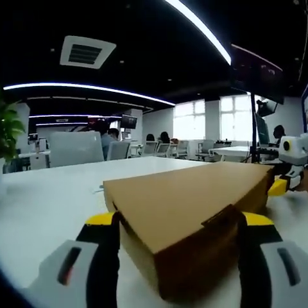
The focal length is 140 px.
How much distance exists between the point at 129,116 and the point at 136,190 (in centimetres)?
381.5

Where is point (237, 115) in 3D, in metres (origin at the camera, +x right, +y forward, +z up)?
(2.965, 4.059, 1.416)

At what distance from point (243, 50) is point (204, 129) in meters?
4.62

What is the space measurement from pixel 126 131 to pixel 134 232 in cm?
394.1

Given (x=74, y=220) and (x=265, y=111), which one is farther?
(x=265, y=111)

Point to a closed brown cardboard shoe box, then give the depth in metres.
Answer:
(185, 212), 0.100 metres

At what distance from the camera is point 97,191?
0.39m

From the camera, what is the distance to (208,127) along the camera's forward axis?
484.9 centimetres

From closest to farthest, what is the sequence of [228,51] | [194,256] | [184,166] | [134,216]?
[194,256], [134,216], [184,166], [228,51]

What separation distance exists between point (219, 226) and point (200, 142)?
504.2 cm

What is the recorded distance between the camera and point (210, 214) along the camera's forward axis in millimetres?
90

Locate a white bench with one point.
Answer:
(38, 212)

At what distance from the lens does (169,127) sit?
5946mm

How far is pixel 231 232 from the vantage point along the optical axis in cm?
9.6

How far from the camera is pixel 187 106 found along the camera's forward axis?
5513 mm

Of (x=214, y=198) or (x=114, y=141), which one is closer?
(x=214, y=198)

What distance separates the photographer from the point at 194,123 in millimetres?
5333

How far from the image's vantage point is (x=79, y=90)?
374.2 cm

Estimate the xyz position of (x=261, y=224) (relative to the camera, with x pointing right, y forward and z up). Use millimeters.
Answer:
(76, 65, -53)
